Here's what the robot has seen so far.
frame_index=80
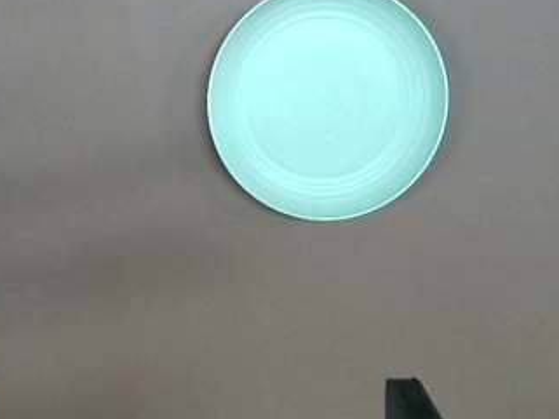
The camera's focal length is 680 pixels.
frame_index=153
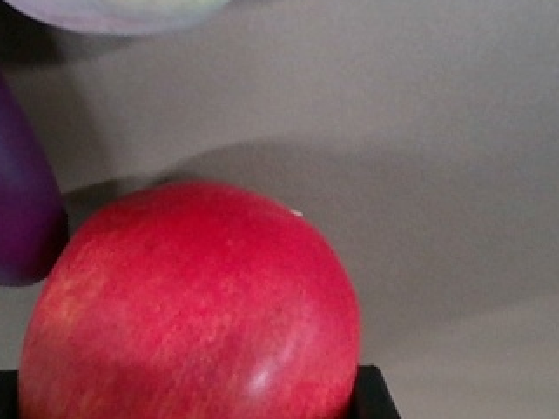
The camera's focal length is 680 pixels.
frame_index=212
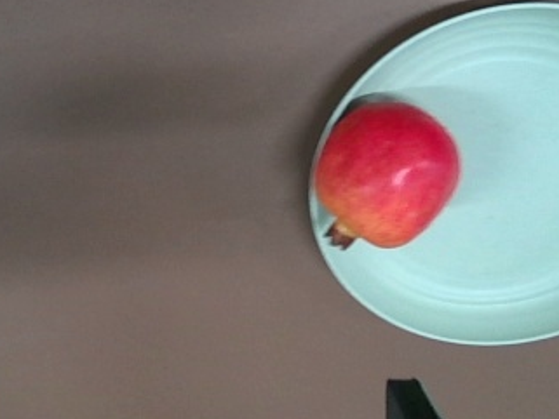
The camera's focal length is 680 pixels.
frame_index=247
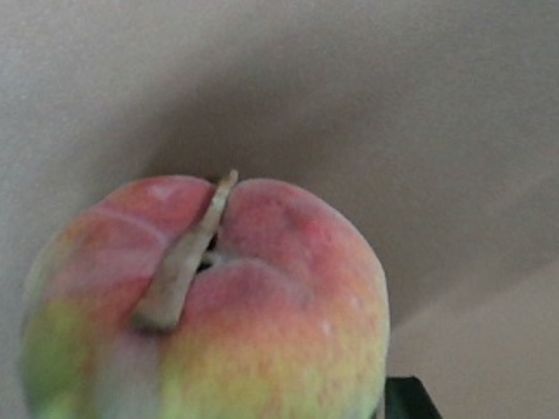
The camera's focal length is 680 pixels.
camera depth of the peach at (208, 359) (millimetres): 122
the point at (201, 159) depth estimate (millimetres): 172
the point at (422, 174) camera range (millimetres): 176
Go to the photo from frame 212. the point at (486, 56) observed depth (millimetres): 376
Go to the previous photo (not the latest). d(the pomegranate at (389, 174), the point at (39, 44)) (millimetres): 217
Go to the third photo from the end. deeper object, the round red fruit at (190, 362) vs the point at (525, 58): point at (525, 58)
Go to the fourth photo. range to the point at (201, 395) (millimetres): 121
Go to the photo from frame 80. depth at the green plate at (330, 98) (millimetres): 642
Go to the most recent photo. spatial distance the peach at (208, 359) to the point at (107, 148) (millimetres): 72
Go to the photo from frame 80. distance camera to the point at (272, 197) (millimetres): 650
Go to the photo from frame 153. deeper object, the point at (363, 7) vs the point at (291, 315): point at (363, 7)
